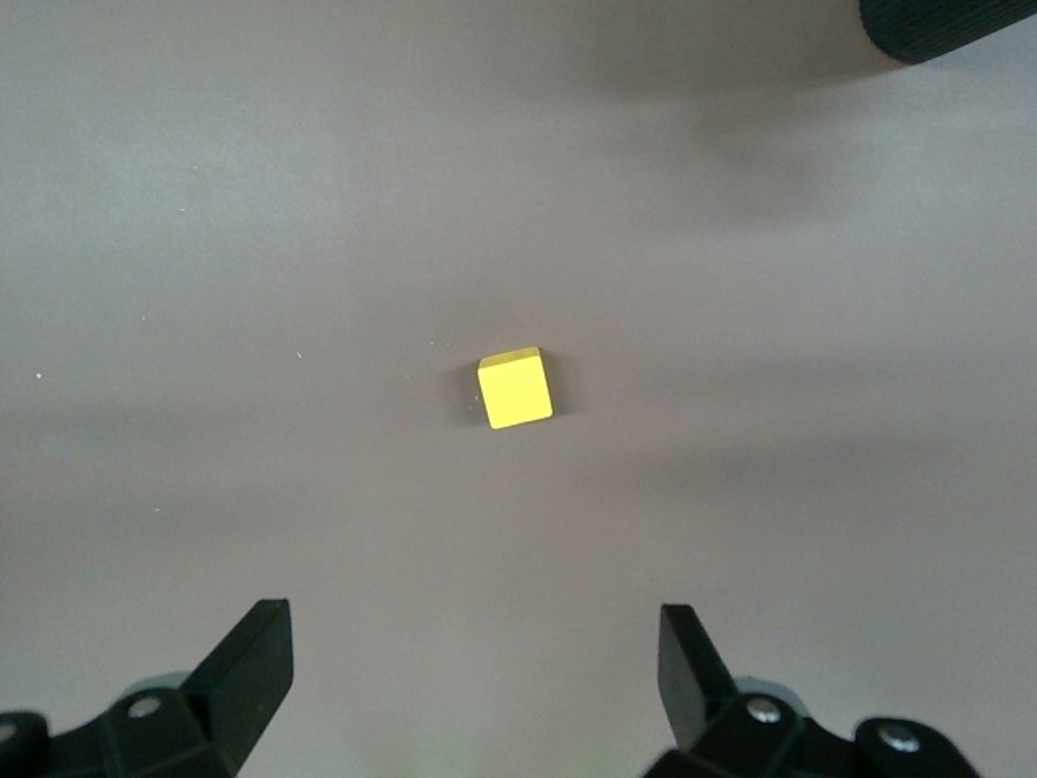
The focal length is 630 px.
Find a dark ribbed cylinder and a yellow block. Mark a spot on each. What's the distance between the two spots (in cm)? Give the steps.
Dark ribbed cylinder: at (916, 31), depth ≈ 42.7 cm
Yellow block: at (512, 380), depth ≈ 47.9 cm
Offset across the image ≈ 36.6 cm
Depth offset = 47.9 - 42.7 = 5.2 cm
Distance = √(offset across the image² + depth offset²) = √(36.6² + 5.2²) = 37.0 cm
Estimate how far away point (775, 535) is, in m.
0.57
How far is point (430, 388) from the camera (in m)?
0.53
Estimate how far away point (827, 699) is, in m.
0.61
